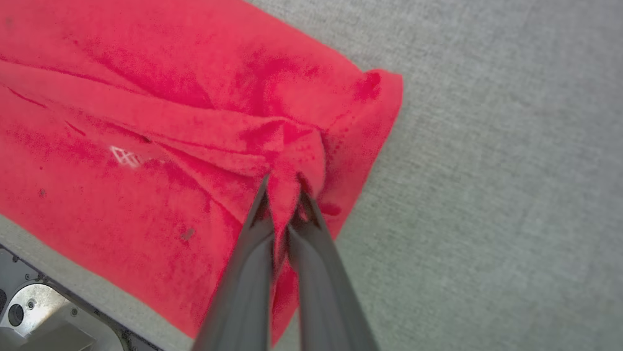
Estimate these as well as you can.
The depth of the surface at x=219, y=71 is 12 centimeters.
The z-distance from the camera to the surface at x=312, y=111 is 12 centimeters.
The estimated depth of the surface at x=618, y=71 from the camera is 12 centimeters.
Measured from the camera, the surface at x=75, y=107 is 12 centimeters away.
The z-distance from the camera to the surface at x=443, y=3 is 12 centimeters.
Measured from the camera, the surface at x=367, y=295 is 13 centimeters away.
